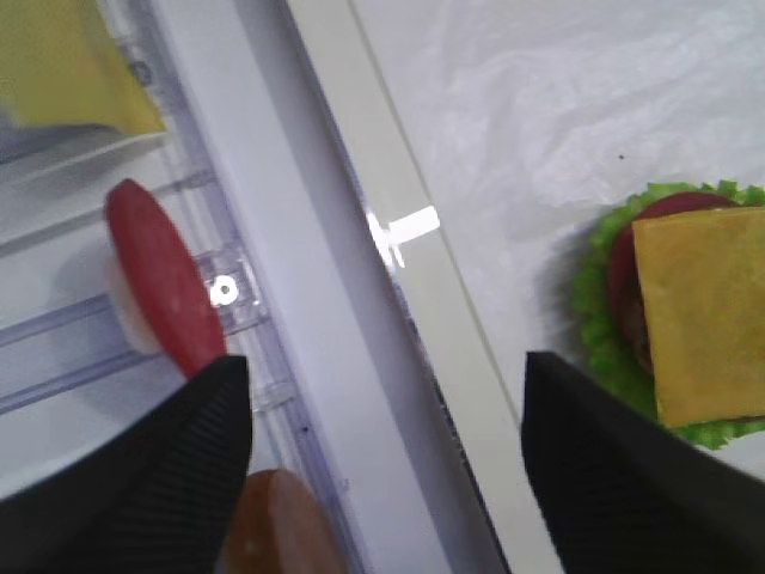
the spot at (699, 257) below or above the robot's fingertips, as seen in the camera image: above
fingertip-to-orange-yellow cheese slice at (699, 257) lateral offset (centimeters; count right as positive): 12.5
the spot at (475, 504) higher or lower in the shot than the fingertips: lower
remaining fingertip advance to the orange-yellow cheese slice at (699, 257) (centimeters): 11.4
